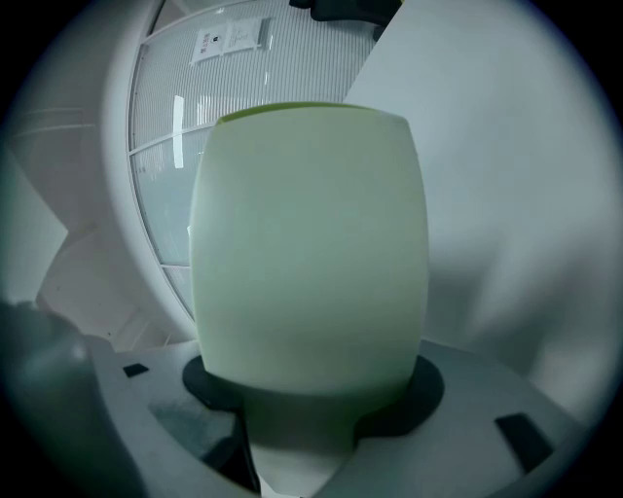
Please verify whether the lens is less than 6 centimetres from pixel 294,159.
Nope.

